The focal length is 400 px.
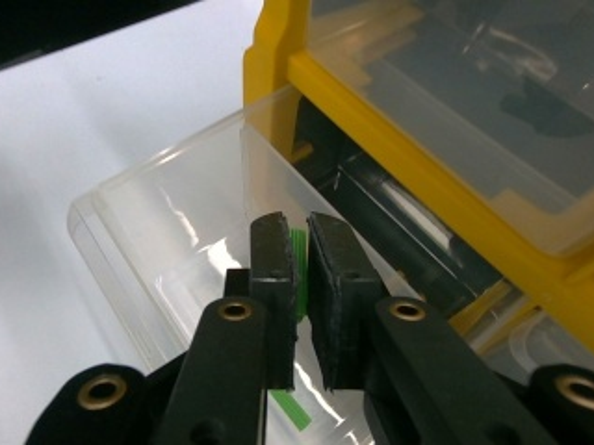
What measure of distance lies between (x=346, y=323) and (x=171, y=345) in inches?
2.24

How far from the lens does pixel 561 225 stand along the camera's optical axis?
0.370ft

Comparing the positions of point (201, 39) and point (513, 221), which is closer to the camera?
point (513, 221)

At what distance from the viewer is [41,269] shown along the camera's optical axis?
8.85 inches

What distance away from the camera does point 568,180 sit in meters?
0.108

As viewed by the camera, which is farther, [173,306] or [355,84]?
[173,306]

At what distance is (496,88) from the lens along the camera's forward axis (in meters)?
0.113

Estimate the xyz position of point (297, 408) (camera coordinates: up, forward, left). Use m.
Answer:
(-0.085, 0.184, 0.000)

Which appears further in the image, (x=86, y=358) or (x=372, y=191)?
(x=372, y=191)

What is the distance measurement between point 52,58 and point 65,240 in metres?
0.186

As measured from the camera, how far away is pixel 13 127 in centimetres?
28.1

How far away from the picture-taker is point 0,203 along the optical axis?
9.67 inches

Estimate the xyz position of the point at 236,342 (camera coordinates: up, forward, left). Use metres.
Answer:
(-0.019, 0.062, 0.009)

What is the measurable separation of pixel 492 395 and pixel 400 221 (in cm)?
19.1

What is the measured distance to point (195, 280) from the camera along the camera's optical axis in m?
0.231

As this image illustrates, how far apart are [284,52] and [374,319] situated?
0.392ft

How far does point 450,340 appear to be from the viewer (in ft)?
0.214
